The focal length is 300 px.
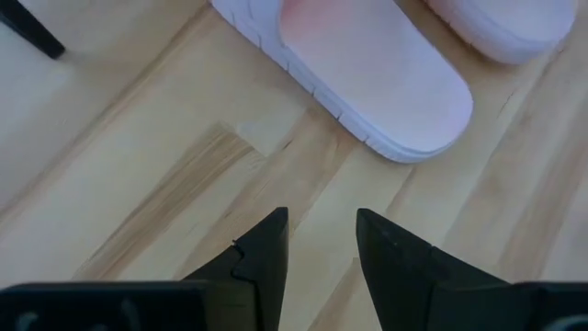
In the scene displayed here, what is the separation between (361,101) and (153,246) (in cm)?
15.7

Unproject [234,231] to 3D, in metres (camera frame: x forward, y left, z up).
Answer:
(0.188, 0.039, -0.040)

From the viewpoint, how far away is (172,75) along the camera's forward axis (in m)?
0.197

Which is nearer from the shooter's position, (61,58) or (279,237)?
(279,237)

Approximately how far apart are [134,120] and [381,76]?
6.41 inches

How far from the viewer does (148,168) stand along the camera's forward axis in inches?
7.31

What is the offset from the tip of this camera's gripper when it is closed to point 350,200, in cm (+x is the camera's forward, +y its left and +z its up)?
(9.4, -2.7, -0.3)

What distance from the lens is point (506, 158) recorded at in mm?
230

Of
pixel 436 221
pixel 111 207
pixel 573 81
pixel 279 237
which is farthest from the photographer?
pixel 573 81

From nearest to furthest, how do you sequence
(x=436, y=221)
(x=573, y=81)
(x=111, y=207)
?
(x=111, y=207) → (x=436, y=221) → (x=573, y=81)

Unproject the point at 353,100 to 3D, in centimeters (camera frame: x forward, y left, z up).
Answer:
(18.9, -3.6, 4.3)

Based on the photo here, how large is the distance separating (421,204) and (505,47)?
5.22 inches

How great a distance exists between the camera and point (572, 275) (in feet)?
0.729

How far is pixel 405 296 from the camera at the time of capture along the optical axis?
69 millimetres

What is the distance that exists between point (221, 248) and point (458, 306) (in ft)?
0.514

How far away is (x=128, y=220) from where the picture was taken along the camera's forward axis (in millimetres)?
179

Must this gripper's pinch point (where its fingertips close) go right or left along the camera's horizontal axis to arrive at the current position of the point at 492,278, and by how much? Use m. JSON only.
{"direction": "right", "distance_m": 0.031}

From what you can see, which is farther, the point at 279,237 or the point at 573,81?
the point at 573,81

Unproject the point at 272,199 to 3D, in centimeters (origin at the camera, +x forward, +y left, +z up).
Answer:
(19.5, 1.6, -2.0)

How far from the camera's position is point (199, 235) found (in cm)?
18.4

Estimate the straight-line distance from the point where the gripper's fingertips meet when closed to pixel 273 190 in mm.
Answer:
90

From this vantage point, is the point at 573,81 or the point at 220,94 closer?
the point at 220,94

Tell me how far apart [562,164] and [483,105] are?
0.081 metres

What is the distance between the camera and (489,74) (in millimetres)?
240

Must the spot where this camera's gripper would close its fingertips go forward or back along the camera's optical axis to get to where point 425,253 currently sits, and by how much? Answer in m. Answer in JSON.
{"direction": "back", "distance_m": 0.040}

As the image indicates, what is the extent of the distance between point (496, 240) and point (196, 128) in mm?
228

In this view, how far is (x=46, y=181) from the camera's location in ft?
0.575
